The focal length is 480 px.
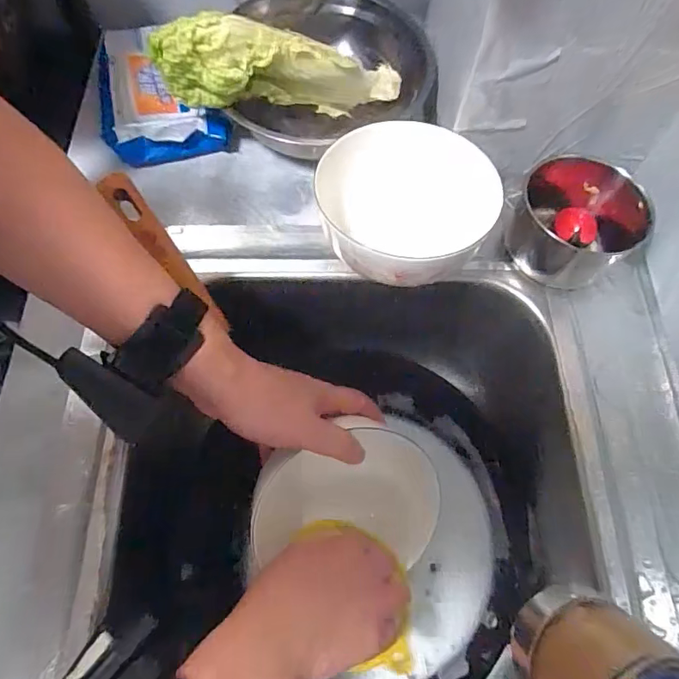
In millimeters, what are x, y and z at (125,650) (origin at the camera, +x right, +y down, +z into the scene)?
(-112, 163, 253)

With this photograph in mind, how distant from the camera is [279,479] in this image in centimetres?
43.9

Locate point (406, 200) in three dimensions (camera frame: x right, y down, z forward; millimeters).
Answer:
(62, -129, 447)

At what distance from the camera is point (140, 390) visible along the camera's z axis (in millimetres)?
308

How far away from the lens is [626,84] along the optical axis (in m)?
0.378

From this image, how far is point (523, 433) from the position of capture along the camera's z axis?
488 millimetres

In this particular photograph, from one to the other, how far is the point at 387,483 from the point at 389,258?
19.5cm

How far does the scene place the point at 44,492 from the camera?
1.299 ft

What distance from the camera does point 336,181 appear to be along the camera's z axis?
0.453 metres

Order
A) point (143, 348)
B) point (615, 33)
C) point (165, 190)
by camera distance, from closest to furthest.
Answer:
1. point (143, 348)
2. point (615, 33)
3. point (165, 190)

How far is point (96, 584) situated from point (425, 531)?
0.832 ft

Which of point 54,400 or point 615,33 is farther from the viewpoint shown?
point 54,400

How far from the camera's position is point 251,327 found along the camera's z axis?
1.469 ft

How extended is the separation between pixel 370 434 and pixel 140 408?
199mm

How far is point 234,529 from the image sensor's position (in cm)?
42.4

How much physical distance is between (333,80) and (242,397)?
336 millimetres

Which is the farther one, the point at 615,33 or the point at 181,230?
the point at 181,230

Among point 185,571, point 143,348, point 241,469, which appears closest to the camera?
point 143,348

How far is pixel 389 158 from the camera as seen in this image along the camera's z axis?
0.439m

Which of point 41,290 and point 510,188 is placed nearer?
point 41,290

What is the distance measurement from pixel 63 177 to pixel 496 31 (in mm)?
302

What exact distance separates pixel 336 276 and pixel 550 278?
197 millimetres

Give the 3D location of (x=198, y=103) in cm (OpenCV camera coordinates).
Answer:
(-12.9, -21.6, 44.2)
